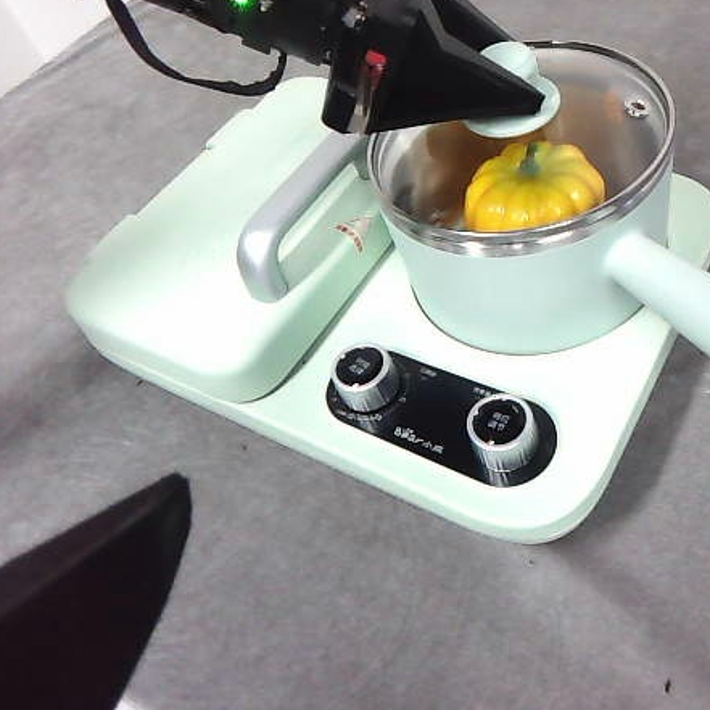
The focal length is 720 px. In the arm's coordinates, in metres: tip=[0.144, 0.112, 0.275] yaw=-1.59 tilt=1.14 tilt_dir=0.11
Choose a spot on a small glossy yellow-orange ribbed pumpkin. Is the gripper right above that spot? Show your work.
Small glossy yellow-orange ribbed pumpkin: pixel (543, 182)
Going straight down, the gripper lands: below the image
Error right in the image ≈ 0.010 m
Error up in the image ≈ 0.265 m
Image right, in the arm's axes = (cos(yaw), sin(yaw)) = (cos(-1.59), sin(-1.59)) = (-0.019, -1.000)
Image up, in the arm's axes = (-sin(yaw), cos(yaw)) = (1.000, -0.019)
Move = error right × image right + error up × image up = 0.010 × (-0.019, -1.000) + 0.265 × (1.000, -0.019) = (0.265, -0.015) m
Goal = tip + move = (0.144, 0.112) + (0.265, -0.015) = (0.409, 0.097) m
Distance to move = √(0.265² + (-0.015)²) = 0.265 m
Lined up (within 0.02 m)? 0.265 ≥ 0.02, so no
